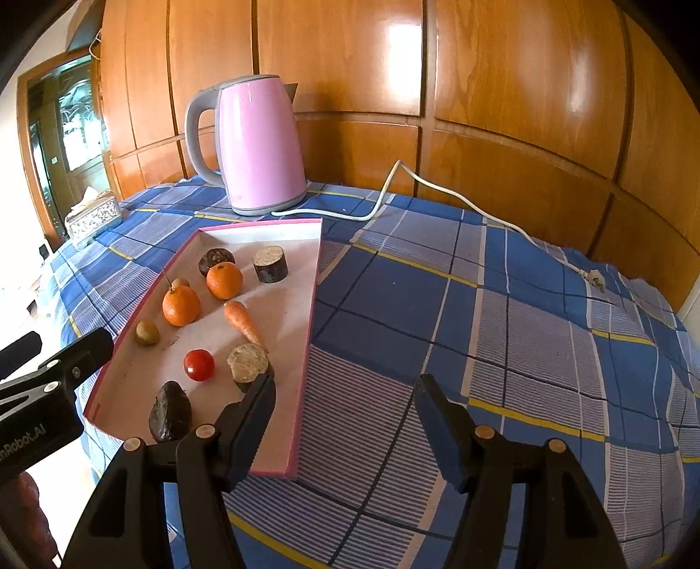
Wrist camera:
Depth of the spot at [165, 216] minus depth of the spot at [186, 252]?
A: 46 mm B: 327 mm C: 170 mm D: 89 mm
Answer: C
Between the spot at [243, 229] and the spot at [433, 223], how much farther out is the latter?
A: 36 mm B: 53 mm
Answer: B
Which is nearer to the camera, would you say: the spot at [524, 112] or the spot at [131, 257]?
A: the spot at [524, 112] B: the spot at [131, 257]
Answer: A
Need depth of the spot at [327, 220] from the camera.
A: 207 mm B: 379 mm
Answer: B
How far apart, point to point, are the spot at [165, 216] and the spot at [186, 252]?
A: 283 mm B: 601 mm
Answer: A
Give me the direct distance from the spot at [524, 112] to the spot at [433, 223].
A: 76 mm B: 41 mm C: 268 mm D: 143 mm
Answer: C
